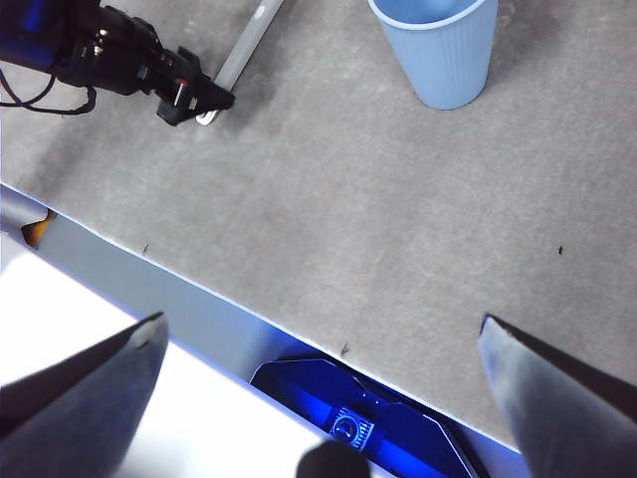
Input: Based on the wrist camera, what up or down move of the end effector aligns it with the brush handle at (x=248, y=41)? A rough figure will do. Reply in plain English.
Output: Move 9 centimeters up.
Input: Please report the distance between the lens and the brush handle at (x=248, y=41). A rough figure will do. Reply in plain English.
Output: 45 centimeters from the camera.
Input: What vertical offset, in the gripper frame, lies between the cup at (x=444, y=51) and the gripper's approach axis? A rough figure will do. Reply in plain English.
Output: Approximately 8 centimeters up.
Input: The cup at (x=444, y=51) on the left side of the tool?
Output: No.
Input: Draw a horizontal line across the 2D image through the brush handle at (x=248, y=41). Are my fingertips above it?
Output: No.
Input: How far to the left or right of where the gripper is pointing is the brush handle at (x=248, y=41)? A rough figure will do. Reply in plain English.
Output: 8 centimeters to the left or so.
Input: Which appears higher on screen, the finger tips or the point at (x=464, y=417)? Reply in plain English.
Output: In the camera image, the finger tips appear higher than the point at (x=464, y=417).
